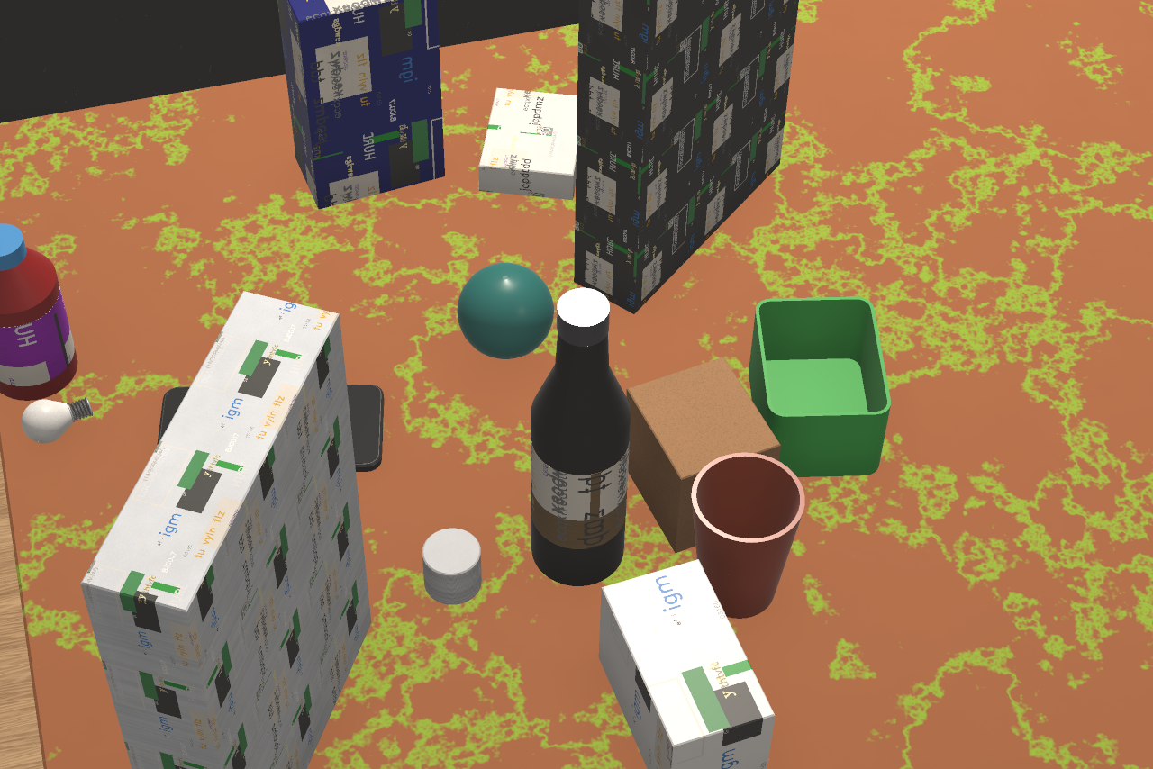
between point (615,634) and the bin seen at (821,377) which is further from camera The bin seen at (821,377)
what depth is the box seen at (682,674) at 125 centimeters
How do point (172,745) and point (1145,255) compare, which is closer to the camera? Point (172,745)
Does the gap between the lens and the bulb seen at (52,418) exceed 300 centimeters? No
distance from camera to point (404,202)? 160 centimeters
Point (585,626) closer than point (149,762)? No
